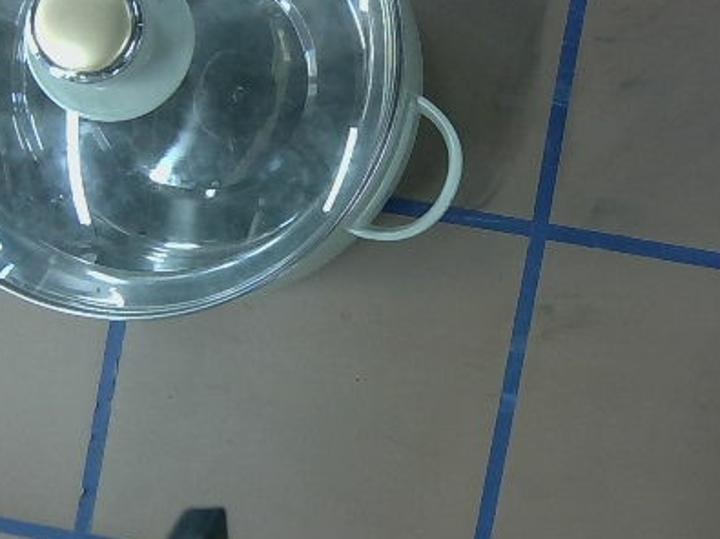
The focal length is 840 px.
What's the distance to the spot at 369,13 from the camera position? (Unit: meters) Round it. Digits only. 0.38
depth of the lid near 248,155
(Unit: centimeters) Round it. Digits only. 45
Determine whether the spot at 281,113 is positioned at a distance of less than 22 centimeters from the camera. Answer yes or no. no
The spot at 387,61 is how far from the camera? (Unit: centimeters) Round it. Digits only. 38
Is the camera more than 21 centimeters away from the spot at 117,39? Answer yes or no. yes
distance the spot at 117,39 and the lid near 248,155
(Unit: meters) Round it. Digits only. 0.14
